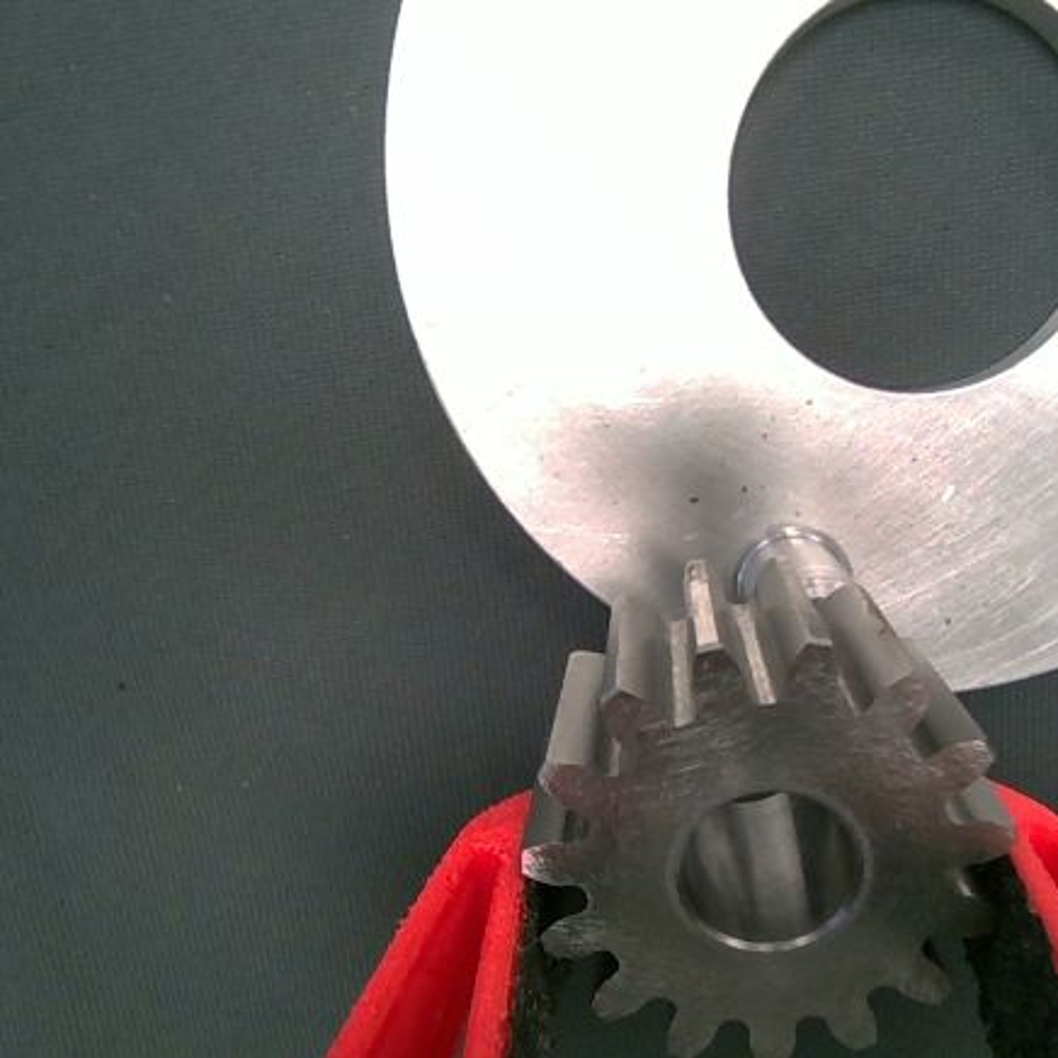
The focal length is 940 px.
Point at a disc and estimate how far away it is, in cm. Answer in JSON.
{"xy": [1030, 510], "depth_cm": 12.9}
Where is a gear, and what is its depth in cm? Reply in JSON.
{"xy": [770, 811], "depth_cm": 8.6}
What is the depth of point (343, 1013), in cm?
15.7
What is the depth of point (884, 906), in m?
0.080
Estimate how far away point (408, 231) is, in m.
0.117
